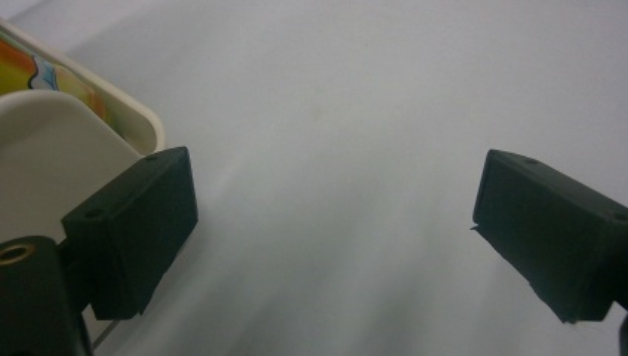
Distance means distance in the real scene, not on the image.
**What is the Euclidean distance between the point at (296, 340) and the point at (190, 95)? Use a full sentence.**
The direct distance between the point at (296, 340) and the point at (190, 95) works out to 14.8 cm.

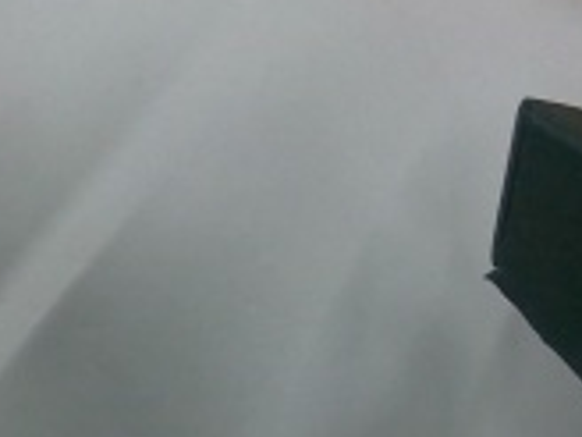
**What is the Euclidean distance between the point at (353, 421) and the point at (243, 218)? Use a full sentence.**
The direct distance between the point at (353, 421) and the point at (243, 218) works out to 3.5 cm.

